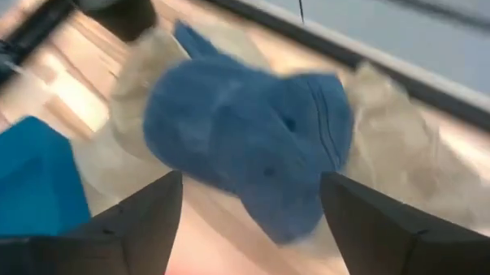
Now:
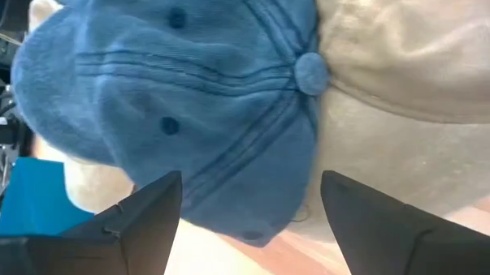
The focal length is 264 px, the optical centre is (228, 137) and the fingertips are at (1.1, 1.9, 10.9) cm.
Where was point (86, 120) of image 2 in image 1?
[195, 139]
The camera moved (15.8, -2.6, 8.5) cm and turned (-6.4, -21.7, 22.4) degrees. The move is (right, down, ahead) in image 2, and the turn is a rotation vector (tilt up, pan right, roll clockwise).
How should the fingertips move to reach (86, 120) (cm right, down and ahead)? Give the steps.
Match in image 1: (195, 139)
Lens distortion: small
Corrected for the turn = (195, 139) rotated by (6.4, 21.7, -22.4) degrees = (292, 102)
Disparity in x = 292 − 86 = 206 px
Pixels from centre = 292 − 228 = 64 px
Depth = (focal length × move right − pixels from centre × move ahead) / disparity = (264 × 15.8 − 64 × 8.5) / 206 = (4171.2 − 544) / 206 = 3627.2 / 206 = 17.6 cm
Right of the camera = (x − centre x) × depth / focal length = (86 − 228) × 17.6 / 264 = -9.5 cm
Down from the camera = (y − centre y) × depth / focal length = (120 − 137) × 17.6 / 264 = -1.1 cm
From the fingertips = (right, down, depth) − fingertips = (-9.5, -1.1, 17.6) − (1.1, 1.9, 10.9) = (-10.6, -3.0, 6.7) cm
Is that point where the fingertips would close? no
